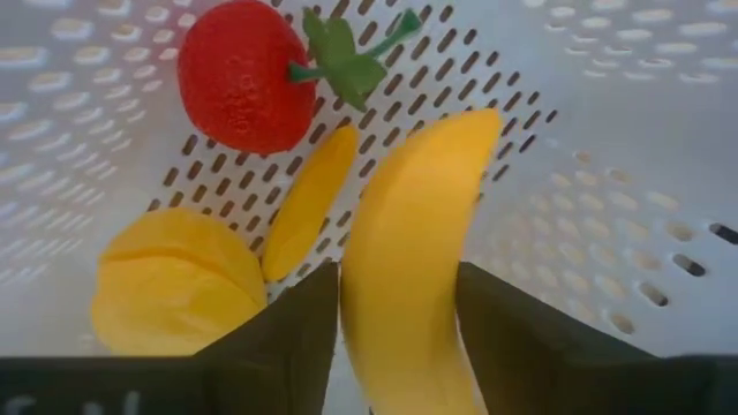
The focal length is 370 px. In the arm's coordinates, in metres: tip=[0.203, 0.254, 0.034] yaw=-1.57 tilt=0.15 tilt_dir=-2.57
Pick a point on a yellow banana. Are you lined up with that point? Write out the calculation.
Yellow banana: at (411, 254)
Going straight down, the gripper lands at: (402, 272)
Gap right in the picture ≈ 0.000 m
Gap up in the picture ≈ 0.013 m
Picture right, in the arm's axes = (cos(yaw), sin(yaw)) = (cos(-1.57), sin(-1.57)) = (0.001, -1.000)
Picture up, in the arm's axes = (-sin(yaw), cos(yaw)) = (1.000, 0.001)
Move = gap right × picture right + gap up × picture up = 0.000 × (0.001, -1.000) + 0.013 × (1.000, 0.001) = (0.013, 0.000) m
New position = tip + move = (0.203, 0.254) + (0.013, 0.000) = (0.216, 0.254) m
Distance to move = √(0.013² + 0.000²) = 0.013 m
Lined up (within 0.02 m)? 0.013 < 0.02, so yes
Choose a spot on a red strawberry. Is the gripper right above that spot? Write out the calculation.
Red strawberry: at (249, 75)
Going straight down, the gripper lands at: (402, 272)
Gap right in the picture ≈ -0.040 m
Gap up in the picture ≈ 0.053 m
Picture right, in the arm's axes = (cos(yaw), sin(yaw)) = (cos(-1.57), sin(-1.57)) = (0.001, -1.000)
Picture up, in the arm's axes = (-sin(yaw), cos(yaw)) = (1.000, 0.001)
Move = gap right × picture right + gap up × picture up = -0.040 × (0.001, -1.000) + 0.053 × (1.000, 0.001) = (0.053, 0.040) m
New position = tip + move = (0.203, 0.254) + (0.053, 0.040) = (0.256, 0.294) m
Distance to move = √(0.053² + 0.040²) = 0.066 m
Lined up (within 0.02 m)? 0.066 ≥ 0.02, so no
